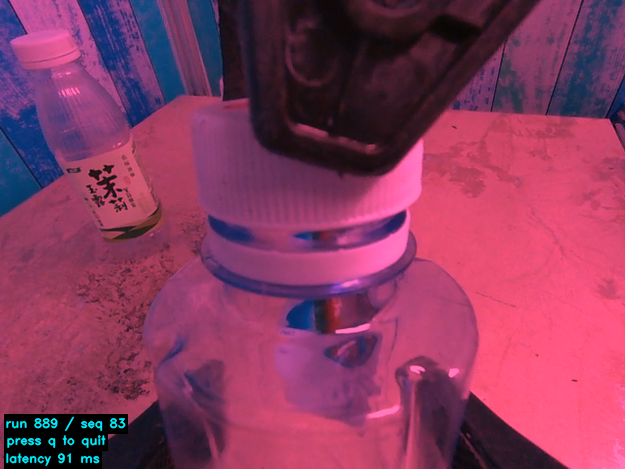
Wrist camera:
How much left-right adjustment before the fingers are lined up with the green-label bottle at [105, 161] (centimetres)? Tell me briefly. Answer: Something like 17.3 centimeters to the left.
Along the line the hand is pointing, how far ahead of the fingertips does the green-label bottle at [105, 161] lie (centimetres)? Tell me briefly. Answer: Still 23.4 centimeters.
